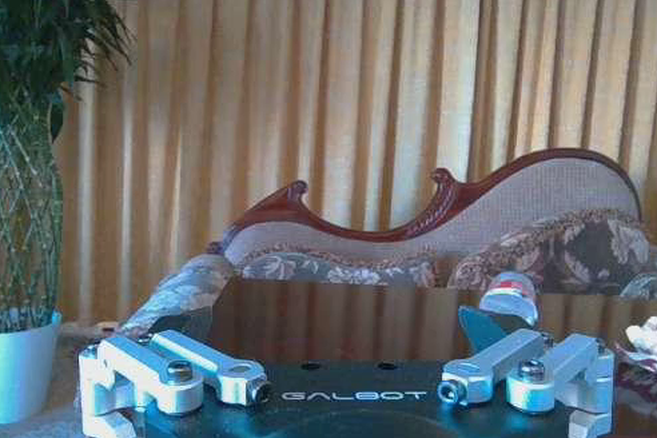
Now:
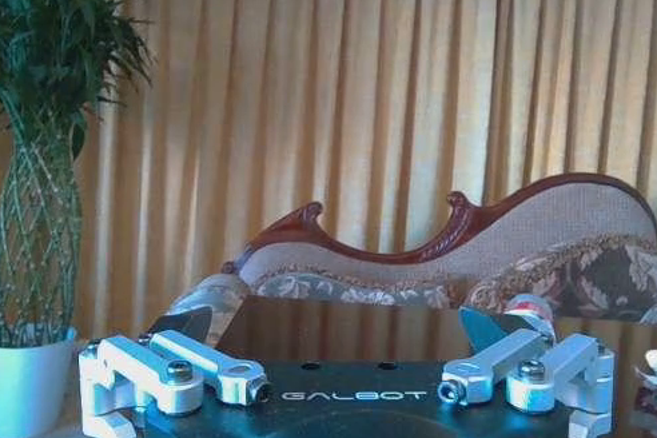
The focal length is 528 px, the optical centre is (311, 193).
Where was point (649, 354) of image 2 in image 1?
[630, 330]
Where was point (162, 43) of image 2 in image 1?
[140, 20]
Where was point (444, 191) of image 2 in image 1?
[428, 168]
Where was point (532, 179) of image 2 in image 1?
[516, 154]
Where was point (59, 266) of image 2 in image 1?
[41, 249]
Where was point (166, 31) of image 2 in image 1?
[144, 7]
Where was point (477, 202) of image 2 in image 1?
[462, 178]
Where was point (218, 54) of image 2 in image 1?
[198, 30]
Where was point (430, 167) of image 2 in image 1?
[415, 144]
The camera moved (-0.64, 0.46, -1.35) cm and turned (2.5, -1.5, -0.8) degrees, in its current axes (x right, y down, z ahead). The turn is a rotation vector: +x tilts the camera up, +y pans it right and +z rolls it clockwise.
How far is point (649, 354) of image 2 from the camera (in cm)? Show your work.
In image 1: (630, 330)
Lens distortion: small
With the camera's turn undone = (630, 330) rotated by (-2.5, 1.5, 0.8) degrees = (651, 362)
Parallax in y = 362 - 354 = 8 px, too small to triangulate
Estimated depth ≈ 63.8 cm
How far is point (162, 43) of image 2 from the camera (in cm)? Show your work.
In image 1: (140, 20)
Lens distortion: small
With the camera's turn undone = (140, 20) rotated by (-2.5, 1.5, 0.8) degrees = (160, 44)
Parallax in x = 160 - 162 = -2 px, too small to triangulate
Estimated depth ≈ 257.3 cm
